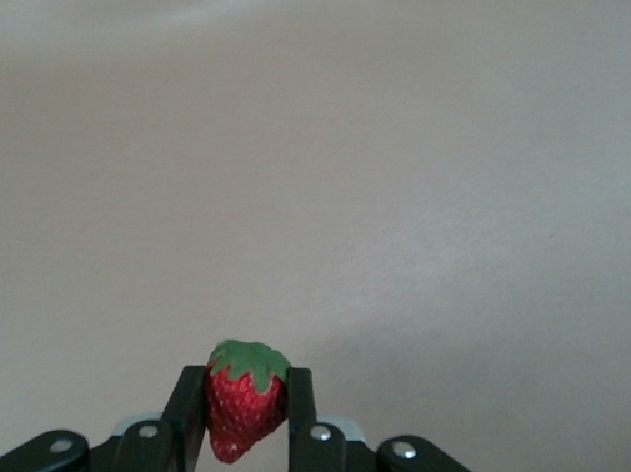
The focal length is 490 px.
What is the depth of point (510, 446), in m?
0.26
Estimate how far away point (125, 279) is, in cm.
26.7
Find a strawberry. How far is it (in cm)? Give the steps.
Pixel: (243, 398)
Edges: (241, 456), (250, 343)
Apparent size = sqrt((250 - 241)^2 + (456 - 343)^2) = 113 px
Actual size ≈ 3.5 cm
Distance from the camera = focal length * actual size / apparent size = 490 * 3.5 / 113 = 15.2 cm
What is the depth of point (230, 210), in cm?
29.0
